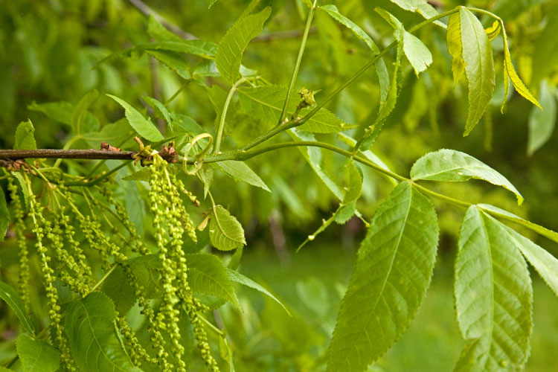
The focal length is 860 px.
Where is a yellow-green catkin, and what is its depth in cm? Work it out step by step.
Pixel: (21, 244)
Edge pixels: (10, 177), (28, 309)
Apparent size = √((28 − 10)² + (309 − 177)²) = 133 px
Real size ≈ 8.2 cm
Depth = focal length × real size / apparent size = 860 × 8.2 / 133 = 53.0 cm
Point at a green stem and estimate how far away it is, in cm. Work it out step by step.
Pixel: (225, 114)
Edge pixels: (213, 152), (239, 79)
Apparent size = √((239 − 213)² + (152 − 79)²) = 77 px
Real size ≈ 4.6 cm
Depth = focal length × real size / apparent size = 860 × 4.6 / 77 = 51.4 cm
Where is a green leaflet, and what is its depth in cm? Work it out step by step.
Pixel: (477, 67)
Edge pixels: (469, 132), (472, 13)
Apparent size = √((472 − 469)² + (132 − 13)²) = 119 px
Real size ≈ 6.7 cm
Depth = focal length × real size / apparent size = 860 × 6.7 / 119 = 48.4 cm
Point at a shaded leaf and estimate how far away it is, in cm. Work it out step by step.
Pixel: (458, 170)
Edge pixels: (415, 162), (522, 196)
Apparent size = √((522 − 415)² + (196 − 162)²) = 112 px
Real size ≈ 6.5 cm
Depth = focal length × real size / apparent size = 860 × 6.5 / 112 = 49.9 cm
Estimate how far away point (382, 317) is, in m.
0.44
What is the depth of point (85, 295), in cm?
47.5
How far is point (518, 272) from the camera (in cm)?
45.1
